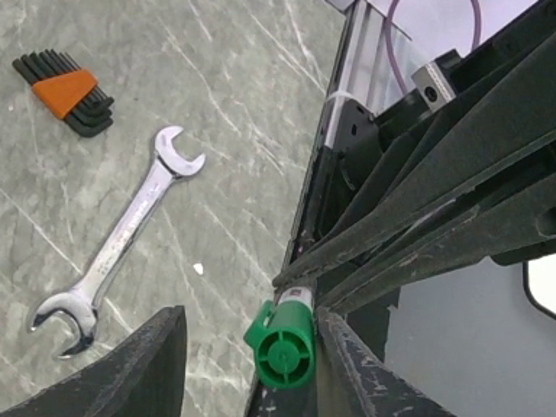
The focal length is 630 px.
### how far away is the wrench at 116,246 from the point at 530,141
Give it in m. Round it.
0.35 m

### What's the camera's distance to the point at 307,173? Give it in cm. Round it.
62 cm

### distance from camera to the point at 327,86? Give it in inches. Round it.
28 in

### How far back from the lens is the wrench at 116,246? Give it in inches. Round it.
18 in

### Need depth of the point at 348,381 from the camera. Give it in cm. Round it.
10 cm

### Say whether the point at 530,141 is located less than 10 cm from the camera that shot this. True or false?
false

